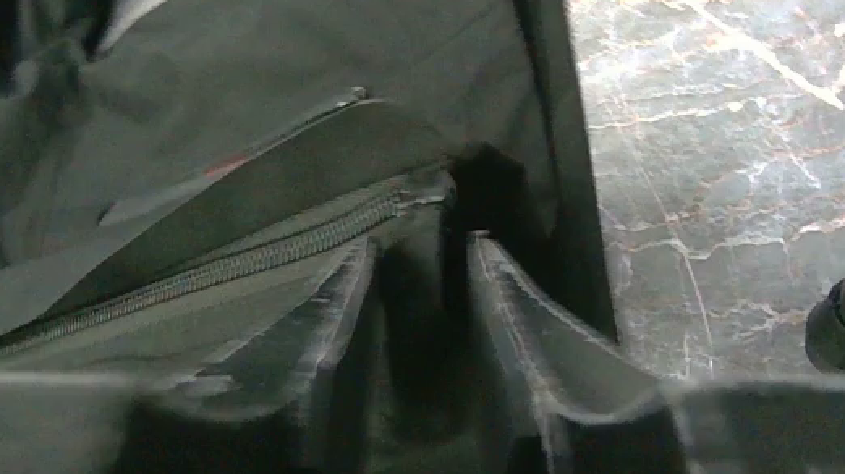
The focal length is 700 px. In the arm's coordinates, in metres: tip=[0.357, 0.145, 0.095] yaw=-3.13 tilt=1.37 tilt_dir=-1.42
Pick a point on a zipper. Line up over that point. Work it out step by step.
Zipper: at (392, 198)
Spot straight below the gripper: (422, 254)
Gap right in the picture ~ -0.005 m
Gap up in the picture ~ 0.013 m
Picture right, in the arm's axes = (cos(yaw), sin(yaw)) = (cos(-3.13), sin(-3.13)) = (-1.000, -0.012)
Picture up, in the arm's axes = (-sin(yaw), cos(yaw)) = (0.012, -1.000)
Move = gap right * picture right + gap up * picture up = -0.005 * (-1.000, -0.012) + 0.013 * (0.012, -1.000) = (0.005, -0.013) m
Target = tip + move = (0.357, 0.145) + (0.005, -0.013) = (0.362, 0.132) m
Distance to move = sqrt(0.005**2 + (-0.013)**2) = 0.014 m
Lined up before the move (within 0.02 m)? 0.014 < 0.02, so yes
